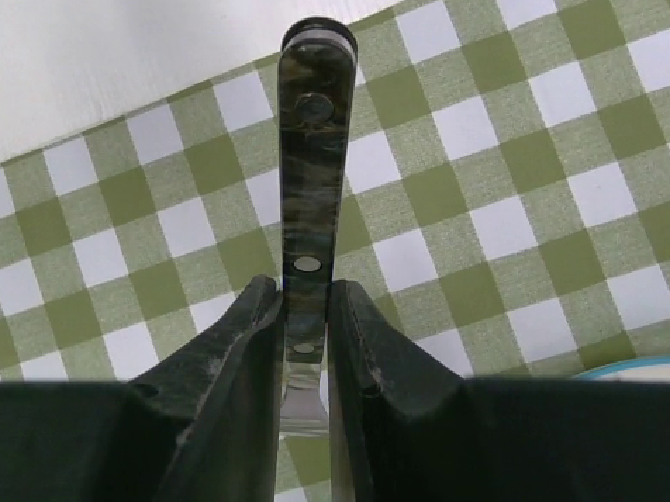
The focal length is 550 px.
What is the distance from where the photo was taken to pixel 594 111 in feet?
0.839

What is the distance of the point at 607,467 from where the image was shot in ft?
0.103

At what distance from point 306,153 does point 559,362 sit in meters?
0.206

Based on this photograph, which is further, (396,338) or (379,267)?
(379,267)

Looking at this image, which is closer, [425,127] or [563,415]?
[563,415]

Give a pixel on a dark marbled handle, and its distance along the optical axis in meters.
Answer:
(314, 141), 0.094 meters

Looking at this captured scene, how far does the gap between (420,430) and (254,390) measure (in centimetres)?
3.7

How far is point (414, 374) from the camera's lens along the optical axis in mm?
83

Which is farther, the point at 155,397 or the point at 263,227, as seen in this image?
the point at 263,227

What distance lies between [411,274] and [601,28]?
14.5 centimetres

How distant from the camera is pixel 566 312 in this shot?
0.846 feet

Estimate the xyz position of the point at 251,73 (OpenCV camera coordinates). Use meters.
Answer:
(-0.042, -0.088, 0.269)

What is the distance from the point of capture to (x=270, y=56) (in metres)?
0.268

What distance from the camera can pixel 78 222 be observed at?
277 mm

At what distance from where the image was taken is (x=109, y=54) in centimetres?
27.5

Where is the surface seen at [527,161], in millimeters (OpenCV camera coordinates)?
(89, -42, 258)

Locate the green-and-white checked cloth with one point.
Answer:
[503, 128]

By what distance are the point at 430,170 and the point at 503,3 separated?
87mm

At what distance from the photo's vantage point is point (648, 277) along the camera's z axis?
25.5cm
